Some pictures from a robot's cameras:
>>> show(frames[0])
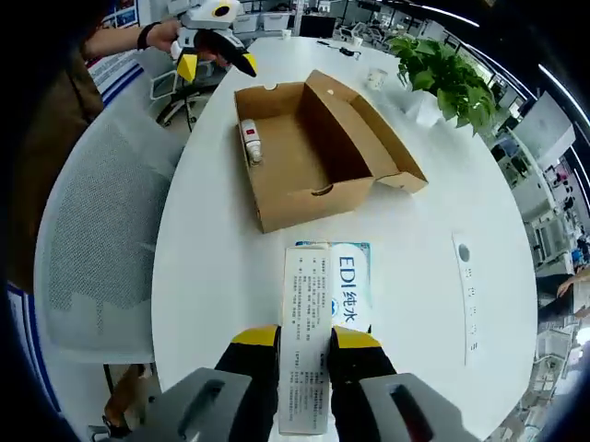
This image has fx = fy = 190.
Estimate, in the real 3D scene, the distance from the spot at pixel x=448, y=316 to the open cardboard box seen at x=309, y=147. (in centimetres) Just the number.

42.3

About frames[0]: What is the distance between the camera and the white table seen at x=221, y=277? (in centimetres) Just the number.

25.5

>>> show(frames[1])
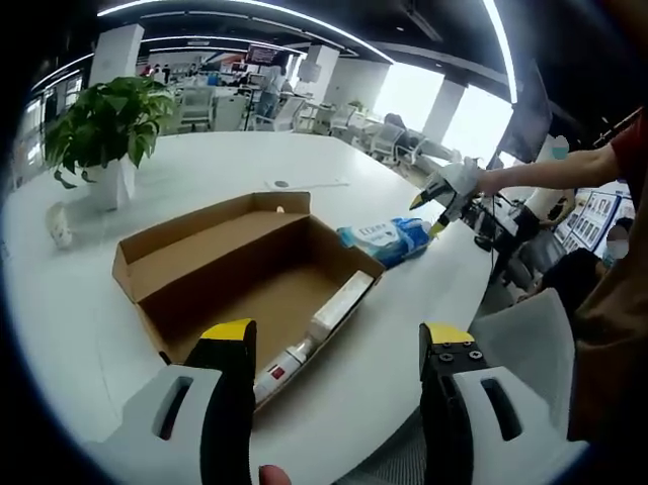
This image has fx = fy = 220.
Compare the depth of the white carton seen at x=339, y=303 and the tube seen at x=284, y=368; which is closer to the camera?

tube

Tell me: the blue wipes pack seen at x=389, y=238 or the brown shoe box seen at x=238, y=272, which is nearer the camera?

brown shoe box

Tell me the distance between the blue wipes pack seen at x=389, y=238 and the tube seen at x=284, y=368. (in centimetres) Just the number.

30.3

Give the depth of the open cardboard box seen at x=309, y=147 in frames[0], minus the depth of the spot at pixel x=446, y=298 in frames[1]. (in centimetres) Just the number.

-7.1

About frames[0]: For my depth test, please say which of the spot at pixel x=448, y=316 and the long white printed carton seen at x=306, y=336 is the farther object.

spot at pixel x=448, y=316

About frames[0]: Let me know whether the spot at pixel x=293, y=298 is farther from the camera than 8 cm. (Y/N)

Y

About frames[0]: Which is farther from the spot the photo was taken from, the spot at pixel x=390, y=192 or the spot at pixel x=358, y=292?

spot at pixel x=390, y=192

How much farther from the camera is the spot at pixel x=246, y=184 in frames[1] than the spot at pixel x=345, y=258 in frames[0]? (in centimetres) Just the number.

32.1

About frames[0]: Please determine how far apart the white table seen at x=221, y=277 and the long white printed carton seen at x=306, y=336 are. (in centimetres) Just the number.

20.4

